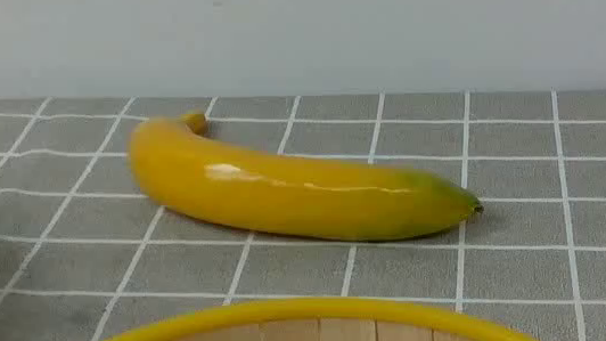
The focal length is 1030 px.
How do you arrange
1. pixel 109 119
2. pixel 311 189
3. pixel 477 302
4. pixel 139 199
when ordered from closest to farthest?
pixel 477 302 < pixel 311 189 < pixel 139 199 < pixel 109 119

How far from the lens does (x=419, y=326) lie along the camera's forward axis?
0.314 meters

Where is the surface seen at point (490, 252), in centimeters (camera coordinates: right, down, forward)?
(8.0, 3.5, 43.7)

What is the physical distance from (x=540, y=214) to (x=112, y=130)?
0.241 meters

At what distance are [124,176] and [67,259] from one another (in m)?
0.072

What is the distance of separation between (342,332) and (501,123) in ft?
0.799

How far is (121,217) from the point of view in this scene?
1.617 feet

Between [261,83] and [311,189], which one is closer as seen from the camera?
[311,189]

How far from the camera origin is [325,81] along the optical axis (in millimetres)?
595

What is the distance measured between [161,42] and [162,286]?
0.198 meters

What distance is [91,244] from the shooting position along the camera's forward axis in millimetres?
473

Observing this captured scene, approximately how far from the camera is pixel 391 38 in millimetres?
574

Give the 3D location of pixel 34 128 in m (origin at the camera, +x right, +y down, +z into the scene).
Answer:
(-0.146, -0.023, 0.581)

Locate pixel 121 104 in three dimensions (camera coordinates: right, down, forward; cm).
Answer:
(-10.2, -3.7, 59.6)

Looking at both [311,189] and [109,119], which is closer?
[311,189]

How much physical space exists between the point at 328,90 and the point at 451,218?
0.174m

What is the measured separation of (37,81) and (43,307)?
0.726 feet

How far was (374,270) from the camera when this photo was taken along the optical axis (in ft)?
1.425

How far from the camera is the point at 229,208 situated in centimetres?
45.8

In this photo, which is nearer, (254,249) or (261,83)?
(254,249)

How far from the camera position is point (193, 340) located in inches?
12.70

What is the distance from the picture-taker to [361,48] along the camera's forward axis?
0.580 m

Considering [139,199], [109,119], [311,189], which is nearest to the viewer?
[311,189]
